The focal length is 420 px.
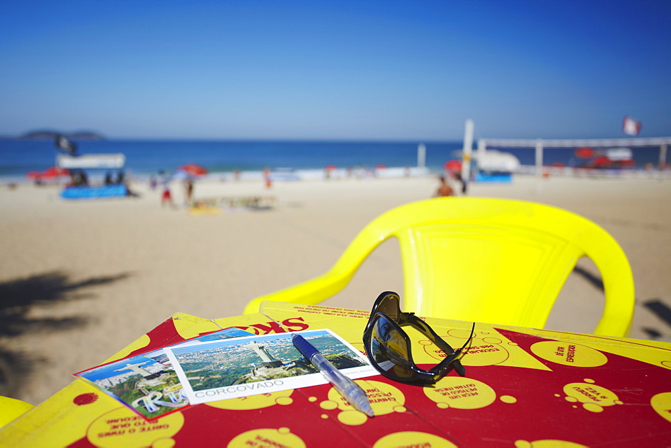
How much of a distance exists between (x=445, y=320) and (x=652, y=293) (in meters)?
4.25

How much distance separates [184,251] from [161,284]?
169 centimetres

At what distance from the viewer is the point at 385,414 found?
836mm

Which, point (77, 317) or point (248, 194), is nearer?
point (77, 317)

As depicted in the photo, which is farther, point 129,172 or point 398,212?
point 129,172

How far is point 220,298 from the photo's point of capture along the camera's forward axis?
458 cm

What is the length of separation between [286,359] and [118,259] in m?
6.08

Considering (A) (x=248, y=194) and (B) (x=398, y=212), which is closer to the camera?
(B) (x=398, y=212)

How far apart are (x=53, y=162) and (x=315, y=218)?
151 feet

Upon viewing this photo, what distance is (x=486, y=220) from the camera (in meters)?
2.29

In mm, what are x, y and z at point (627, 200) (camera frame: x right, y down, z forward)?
(8865, -702, 12594)

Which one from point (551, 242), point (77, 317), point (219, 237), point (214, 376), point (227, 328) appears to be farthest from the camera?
point (219, 237)

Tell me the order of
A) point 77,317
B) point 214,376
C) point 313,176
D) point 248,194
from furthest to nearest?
point 313,176, point 248,194, point 77,317, point 214,376

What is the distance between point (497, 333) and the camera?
1.27 metres

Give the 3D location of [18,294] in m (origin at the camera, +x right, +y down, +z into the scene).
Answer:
(-3.53, 0.79, 4.62)

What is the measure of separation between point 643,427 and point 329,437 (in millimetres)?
609

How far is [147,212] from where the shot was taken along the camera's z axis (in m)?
11.8

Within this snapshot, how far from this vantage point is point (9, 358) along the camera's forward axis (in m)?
3.23

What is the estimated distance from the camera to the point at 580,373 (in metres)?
1.03

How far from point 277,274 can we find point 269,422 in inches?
185

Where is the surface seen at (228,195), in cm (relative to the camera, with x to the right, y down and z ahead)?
(-457, -122, 1773)

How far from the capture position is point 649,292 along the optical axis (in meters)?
4.42

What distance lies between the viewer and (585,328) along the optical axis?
366cm
